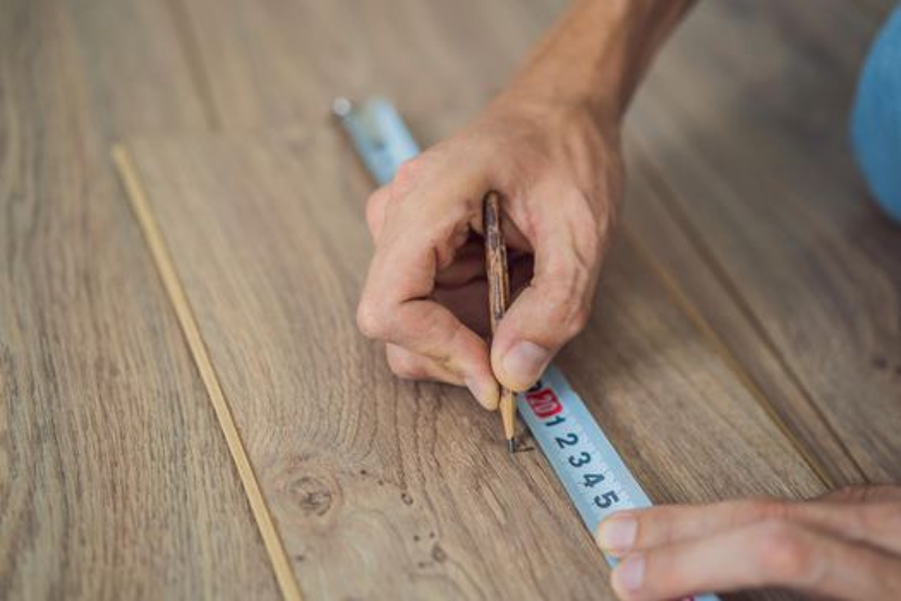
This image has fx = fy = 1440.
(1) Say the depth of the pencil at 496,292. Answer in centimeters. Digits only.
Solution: 53.4
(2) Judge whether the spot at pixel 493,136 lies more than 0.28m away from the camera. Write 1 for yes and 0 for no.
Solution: 1
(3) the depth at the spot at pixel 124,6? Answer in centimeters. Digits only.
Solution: 75.0
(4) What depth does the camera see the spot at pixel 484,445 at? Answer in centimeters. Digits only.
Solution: 53.5
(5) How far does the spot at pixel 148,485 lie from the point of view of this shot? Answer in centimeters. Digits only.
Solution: 51.2
